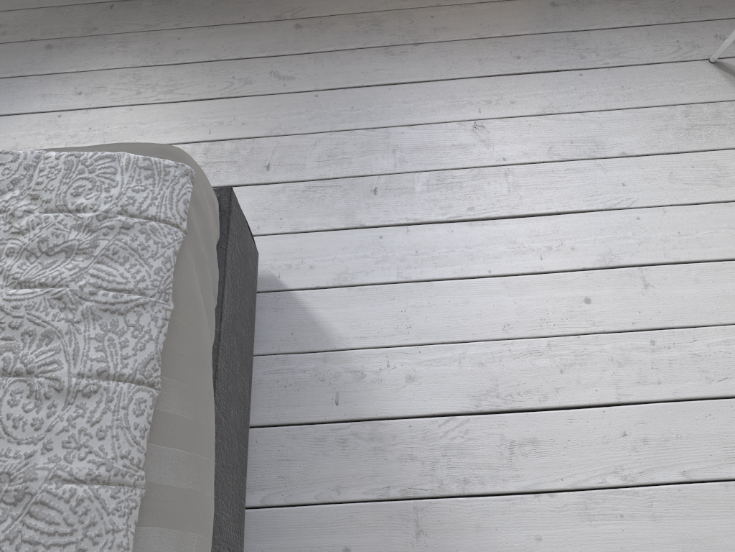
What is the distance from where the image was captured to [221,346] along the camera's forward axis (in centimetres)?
121

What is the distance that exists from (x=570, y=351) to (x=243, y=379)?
0.75m

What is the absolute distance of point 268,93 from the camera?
1.96 metres

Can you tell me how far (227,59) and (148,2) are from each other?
44 cm

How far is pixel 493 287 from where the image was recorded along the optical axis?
157 cm

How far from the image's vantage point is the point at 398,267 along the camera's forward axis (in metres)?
1.62

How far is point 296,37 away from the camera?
2.09 metres

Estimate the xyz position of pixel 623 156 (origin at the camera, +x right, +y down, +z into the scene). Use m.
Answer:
(0.70, -0.32, 1.75)

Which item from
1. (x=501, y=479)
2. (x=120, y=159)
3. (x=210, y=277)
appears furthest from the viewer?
(x=501, y=479)

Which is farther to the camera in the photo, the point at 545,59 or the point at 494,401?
the point at 545,59

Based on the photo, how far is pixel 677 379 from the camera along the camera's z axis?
1425 millimetres

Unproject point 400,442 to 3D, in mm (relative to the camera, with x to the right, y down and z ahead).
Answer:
(73, 370, 1397)

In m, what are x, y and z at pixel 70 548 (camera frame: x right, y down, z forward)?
(-0.36, 0.33, 0.78)

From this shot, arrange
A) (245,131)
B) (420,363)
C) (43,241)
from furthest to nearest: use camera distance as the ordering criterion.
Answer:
(245,131) → (420,363) → (43,241)

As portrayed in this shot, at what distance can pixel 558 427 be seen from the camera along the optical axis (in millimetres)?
1391

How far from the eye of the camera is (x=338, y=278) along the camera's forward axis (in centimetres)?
162

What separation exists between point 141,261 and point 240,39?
1.33 meters

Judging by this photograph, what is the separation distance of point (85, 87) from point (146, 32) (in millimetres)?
289

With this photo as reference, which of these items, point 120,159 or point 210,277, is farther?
point 210,277

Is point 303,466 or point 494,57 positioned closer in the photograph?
point 303,466

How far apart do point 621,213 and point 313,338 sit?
86 centimetres

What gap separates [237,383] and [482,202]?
0.81m

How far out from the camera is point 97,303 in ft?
3.08
